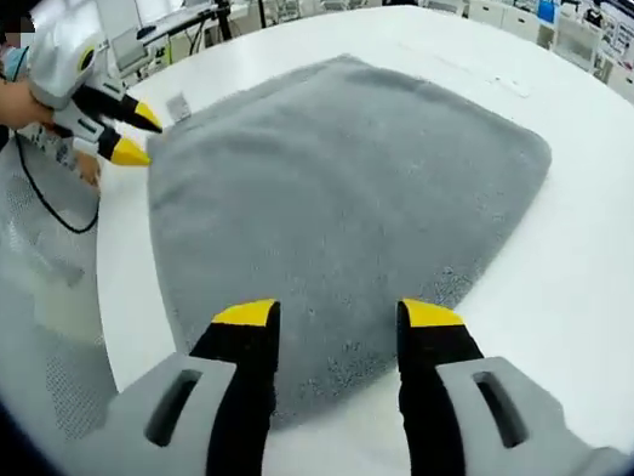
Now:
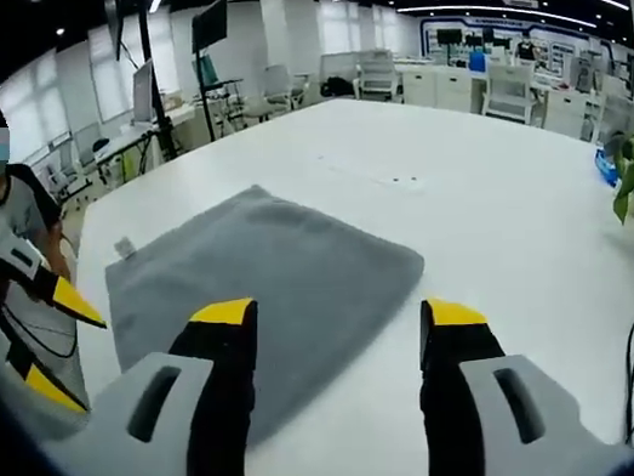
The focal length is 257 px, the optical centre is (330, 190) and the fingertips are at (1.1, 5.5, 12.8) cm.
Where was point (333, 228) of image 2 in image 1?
[453, 101]
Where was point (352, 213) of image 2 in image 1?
[466, 92]
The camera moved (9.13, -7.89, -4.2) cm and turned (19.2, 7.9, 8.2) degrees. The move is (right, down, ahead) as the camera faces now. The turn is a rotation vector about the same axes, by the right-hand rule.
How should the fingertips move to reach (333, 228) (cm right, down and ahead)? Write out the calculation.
In image 1: (453, 101)
Lens distortion: too large to triangulate
Depth by eye ≈ 36.0 cm
Right of the camera = (x − centre x) × depth ÷ focal length = (333 − 330) × 36.0 ÷ 257 = 0.4 cm
Down from the camera = (y − centre y) × depth ÷ focal length = (228 − 190) × 36.0 ÷ 257 = 5.3 cm
Offset = (right, down, depth) − fingertips = (0.4, 5.3, 36.0) − (1.1, 5.5, 12.8) = (-0.7, -0.2, 23.2) cm
If I closed now, would that point be between the fingertips? no
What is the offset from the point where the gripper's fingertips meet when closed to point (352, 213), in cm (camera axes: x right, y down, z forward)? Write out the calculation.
In image 1: (466, 92)
Lens distortion: too large to triangulate
Depth by eye ≈ 38.8 cm
Right of the camera = (x − centre x) × depth ÷ focal length = (352 − 330) × 38.8 ÷ 257 = 3.3 cm
Down from the camera = (y − centre y) × depth ÷ focal length = (213 − 190) × 38.8 ÷ 257 = 3.5 cm
Offset = (right, down, depth) − fingertips = (3.3, 3.5, 38.8) − (1.1, 5.5, 12.8) = (2.2, -2.0, 26.0) cm
If I closed now, would that point be between the fingertips? no
